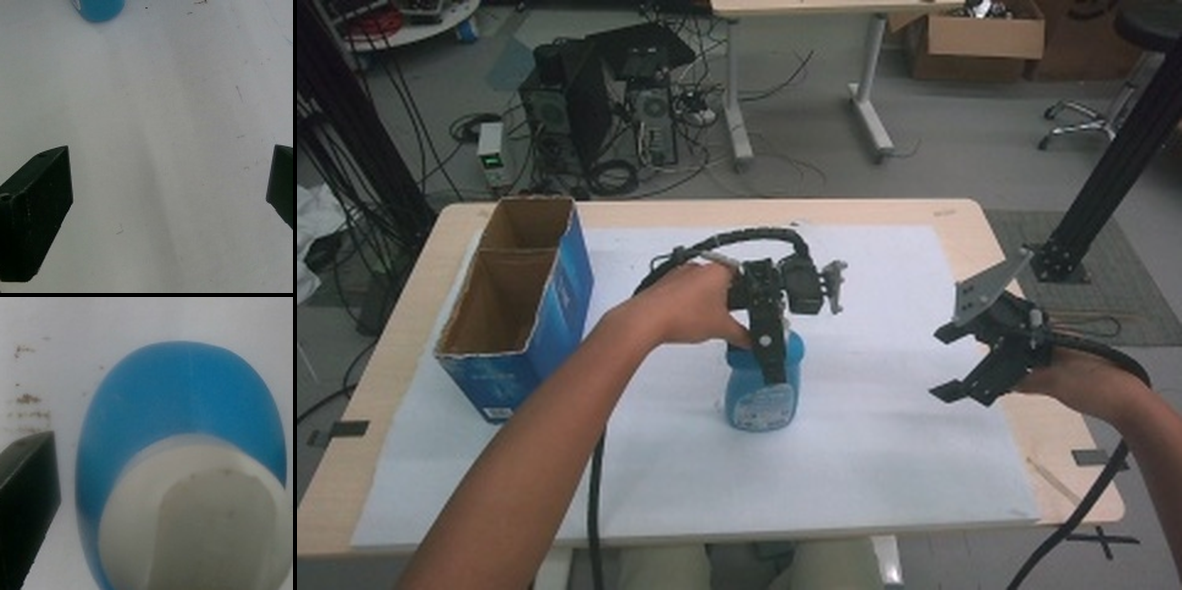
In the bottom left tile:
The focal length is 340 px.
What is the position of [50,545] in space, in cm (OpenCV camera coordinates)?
(-7.3, 7.8, 25.7)

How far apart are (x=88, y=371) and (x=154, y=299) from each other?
0.214 ft

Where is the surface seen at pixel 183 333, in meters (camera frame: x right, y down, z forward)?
(0.025, -0.074, 0.226)

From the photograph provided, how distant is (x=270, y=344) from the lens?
22.8 cm

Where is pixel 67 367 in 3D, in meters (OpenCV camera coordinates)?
(-0.054, -0.052, 0.231)

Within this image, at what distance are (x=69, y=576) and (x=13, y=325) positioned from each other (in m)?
0.189

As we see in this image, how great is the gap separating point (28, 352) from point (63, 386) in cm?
3.2

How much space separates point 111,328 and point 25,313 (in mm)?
58

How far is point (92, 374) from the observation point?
0.231 m

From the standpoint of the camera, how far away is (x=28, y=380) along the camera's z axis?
23.2 centimetres

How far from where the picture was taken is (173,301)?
0.222m

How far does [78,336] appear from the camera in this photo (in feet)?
0.743

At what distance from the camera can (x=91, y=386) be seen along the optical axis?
0.764 ft

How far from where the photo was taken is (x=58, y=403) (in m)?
0.235

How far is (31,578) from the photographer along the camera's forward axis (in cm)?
26.2

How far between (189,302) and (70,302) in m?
0.079

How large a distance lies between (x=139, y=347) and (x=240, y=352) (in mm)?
69

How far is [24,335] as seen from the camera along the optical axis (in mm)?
226
